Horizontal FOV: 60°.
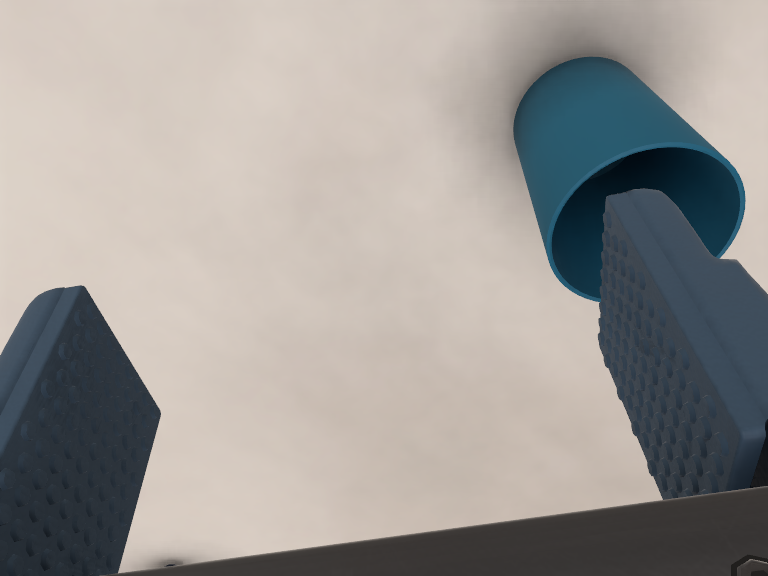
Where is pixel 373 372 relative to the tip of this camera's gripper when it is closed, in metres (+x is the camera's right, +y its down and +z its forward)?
(-0.001, 0.047, 0.280)

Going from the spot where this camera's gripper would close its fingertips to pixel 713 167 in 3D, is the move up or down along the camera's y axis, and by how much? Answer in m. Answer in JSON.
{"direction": "up", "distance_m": 0.050}

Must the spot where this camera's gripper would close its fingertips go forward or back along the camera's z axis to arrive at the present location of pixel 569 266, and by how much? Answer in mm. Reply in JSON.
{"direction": "forward", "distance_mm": 134}

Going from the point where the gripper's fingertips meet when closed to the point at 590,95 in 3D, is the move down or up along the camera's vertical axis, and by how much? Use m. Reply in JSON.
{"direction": "up", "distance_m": 0.080}

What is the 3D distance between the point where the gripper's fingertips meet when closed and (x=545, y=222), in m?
0.130

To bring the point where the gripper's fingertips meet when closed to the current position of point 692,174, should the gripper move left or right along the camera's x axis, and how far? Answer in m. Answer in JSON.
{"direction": "right", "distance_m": 0.128}

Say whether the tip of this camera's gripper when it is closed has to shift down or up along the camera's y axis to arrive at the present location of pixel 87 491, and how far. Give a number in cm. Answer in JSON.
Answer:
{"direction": "down", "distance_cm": 2.9}

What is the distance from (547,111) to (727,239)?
0.276ft

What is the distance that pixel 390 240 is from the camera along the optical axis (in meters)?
0.347

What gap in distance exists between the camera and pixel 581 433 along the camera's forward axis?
1.508 ft

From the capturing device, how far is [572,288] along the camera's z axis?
0.254 meters

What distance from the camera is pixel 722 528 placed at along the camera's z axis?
6.1 centimetres

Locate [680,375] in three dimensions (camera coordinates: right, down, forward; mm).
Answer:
(41, 12, 91)

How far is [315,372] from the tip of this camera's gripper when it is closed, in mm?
284

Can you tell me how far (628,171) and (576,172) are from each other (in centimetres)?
9.2

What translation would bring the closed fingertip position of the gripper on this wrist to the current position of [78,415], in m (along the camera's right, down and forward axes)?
(-0.047, 0.016, -0.017)

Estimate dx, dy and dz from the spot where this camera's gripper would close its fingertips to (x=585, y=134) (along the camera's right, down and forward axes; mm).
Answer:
(77, -60, 107)

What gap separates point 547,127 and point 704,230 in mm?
72

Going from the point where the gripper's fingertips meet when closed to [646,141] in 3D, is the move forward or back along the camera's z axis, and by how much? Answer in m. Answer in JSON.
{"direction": "forward", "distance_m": 0.087}

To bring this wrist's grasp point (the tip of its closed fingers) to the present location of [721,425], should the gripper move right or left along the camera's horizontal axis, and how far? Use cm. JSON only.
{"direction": "right", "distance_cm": 4.6}
